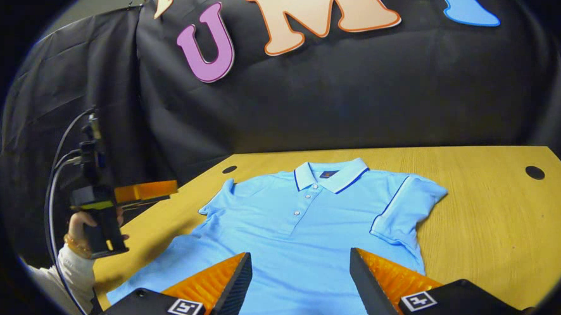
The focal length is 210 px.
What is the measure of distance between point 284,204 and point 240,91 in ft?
1.398

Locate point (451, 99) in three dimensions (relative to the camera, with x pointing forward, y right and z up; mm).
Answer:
(332, 398, 166)

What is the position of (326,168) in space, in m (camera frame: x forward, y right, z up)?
(0.484, 0.112, -0.030)

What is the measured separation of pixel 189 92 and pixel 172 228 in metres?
0.549

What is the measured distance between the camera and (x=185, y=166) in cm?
89.4

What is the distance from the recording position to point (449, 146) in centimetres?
39.2

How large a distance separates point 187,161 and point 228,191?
0.495m

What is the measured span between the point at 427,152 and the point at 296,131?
37.9cm

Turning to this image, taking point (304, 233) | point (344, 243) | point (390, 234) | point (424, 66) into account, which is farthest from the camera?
point (424, 66)

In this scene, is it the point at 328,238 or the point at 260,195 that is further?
the point at 260,195

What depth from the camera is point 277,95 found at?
56.2 cm

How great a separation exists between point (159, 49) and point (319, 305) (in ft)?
3.255

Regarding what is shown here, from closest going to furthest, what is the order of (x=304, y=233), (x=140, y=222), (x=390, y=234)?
(x=390, y=234)
(x=304, y=233)
(x=140, y=222)

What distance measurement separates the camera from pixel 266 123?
63.6cm

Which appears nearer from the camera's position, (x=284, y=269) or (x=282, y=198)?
(x=284, y=269)

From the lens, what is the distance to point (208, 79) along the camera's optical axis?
23.83 inches

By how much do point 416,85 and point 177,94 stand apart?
0.811m

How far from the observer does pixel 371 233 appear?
23.7 centimetres

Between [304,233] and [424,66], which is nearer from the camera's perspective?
[304,233]

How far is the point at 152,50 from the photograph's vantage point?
625mm

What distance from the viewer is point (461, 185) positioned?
251mm

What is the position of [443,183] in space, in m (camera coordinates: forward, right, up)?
(0.280, 0.297, -0.050)

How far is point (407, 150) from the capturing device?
450 mm
